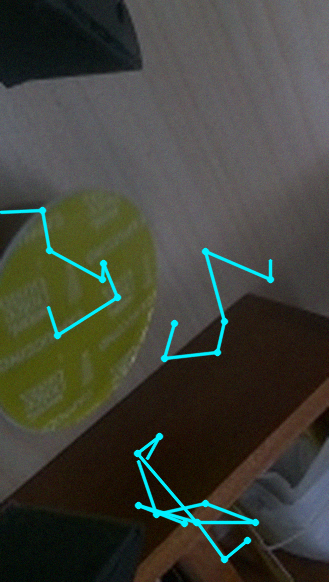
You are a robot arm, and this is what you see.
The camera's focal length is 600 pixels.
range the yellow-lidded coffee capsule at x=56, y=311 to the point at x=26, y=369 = 0.013 metres
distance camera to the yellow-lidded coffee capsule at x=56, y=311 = 0.124 metres
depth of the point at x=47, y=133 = 0.150 metres
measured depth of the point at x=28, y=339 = 0.121 metres
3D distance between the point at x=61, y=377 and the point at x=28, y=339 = 0.013 metres
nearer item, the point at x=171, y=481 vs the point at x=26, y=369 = the point at x=26, y=369
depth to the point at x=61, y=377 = 0.130 metres
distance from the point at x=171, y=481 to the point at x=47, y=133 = 0.091 metres
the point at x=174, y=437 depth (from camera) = 0.155 metres
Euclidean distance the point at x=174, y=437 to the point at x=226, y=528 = 0.051 metres
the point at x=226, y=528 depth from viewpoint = 0.188 metres
